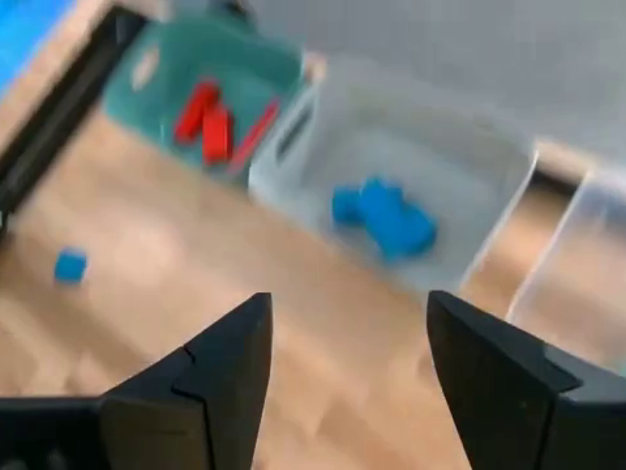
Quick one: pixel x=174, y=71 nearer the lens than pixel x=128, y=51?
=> yes
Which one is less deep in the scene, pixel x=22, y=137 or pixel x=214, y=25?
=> pixel x=214, y=25
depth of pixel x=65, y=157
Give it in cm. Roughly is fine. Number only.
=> 56
